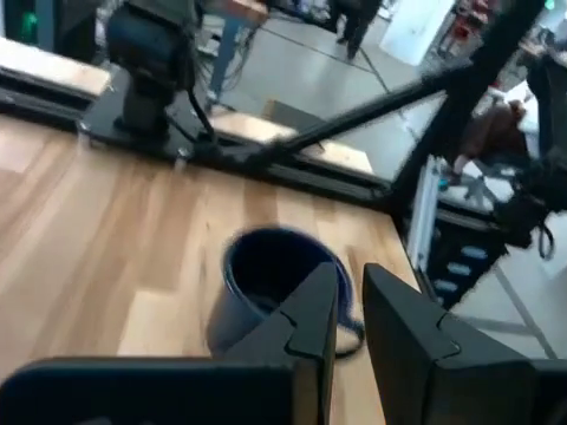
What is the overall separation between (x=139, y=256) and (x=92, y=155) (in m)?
0.162

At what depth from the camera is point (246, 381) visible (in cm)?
3.5

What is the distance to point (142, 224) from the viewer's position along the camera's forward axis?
402mm

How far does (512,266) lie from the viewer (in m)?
2.394

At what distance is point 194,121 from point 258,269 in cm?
27.4

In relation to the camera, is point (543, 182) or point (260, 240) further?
point (543, 182)

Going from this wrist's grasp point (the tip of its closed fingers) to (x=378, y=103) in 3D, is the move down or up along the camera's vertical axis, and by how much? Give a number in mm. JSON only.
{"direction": "up", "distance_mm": 158}

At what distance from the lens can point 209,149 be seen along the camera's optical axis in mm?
505

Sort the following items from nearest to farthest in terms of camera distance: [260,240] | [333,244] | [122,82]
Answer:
1. [260,240]
2. [333,244]
3. [122,82]

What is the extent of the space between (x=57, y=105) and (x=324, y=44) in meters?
4.189

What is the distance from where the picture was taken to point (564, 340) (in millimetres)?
1960

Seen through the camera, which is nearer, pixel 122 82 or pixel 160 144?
pixel 160 144

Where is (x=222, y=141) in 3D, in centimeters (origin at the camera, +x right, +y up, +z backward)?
(-8.2, 9.8, -53.6)

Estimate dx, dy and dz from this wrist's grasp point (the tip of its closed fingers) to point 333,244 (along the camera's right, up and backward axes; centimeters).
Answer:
(4.3, -2.1, -37.1)

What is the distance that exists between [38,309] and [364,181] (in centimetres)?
44.4

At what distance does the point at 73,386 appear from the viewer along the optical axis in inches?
1.46

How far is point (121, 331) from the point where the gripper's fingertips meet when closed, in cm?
25.9

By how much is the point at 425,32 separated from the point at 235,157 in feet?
15.016

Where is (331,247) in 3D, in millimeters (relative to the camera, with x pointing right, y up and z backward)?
(61, -44, -474)

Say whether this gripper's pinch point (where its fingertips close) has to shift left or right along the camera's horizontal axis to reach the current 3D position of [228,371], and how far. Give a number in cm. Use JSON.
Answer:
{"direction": "left", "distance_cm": 2.6}

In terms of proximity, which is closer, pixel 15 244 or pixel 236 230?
pixel 15 244

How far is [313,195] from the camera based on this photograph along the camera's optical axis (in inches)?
21.74

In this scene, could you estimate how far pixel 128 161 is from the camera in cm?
47.3

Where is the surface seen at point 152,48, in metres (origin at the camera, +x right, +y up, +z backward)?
(-0.137, 0.173, -0.419)

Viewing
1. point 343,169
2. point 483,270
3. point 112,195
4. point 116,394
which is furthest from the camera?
point 483,270

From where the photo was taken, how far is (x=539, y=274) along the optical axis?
243.3 cm

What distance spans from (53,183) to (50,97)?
152 mm
